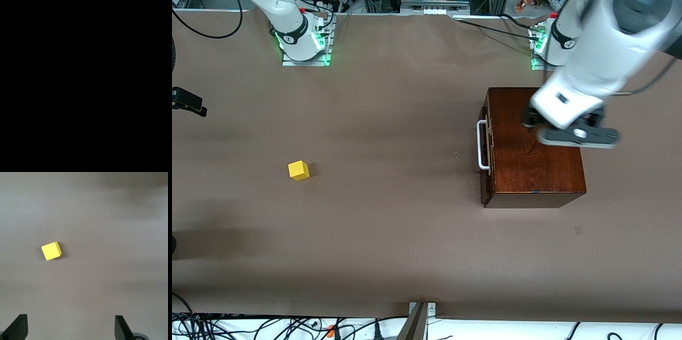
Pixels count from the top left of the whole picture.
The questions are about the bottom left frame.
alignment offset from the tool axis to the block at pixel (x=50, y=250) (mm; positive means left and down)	(90, -68)
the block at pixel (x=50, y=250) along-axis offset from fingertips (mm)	338
